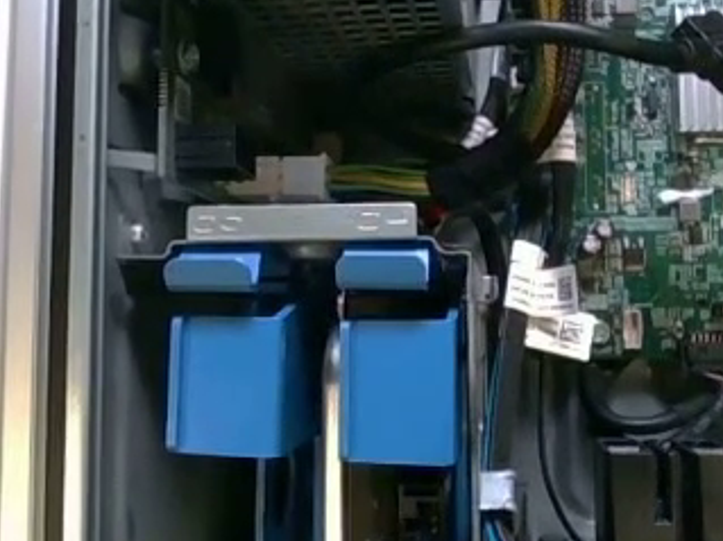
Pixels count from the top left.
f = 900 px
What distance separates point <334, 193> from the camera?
roughly 0.230 metres
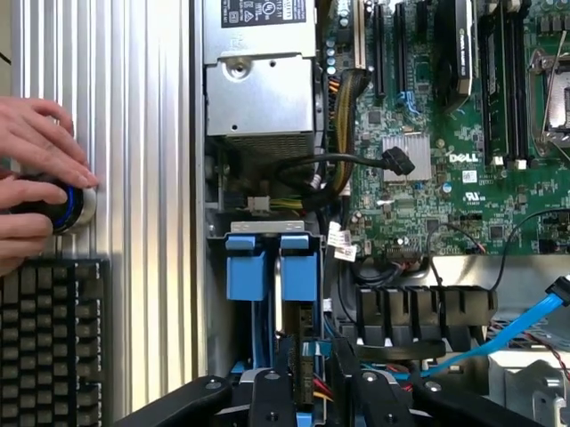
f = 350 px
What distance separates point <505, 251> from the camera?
roughly 0.316 metres
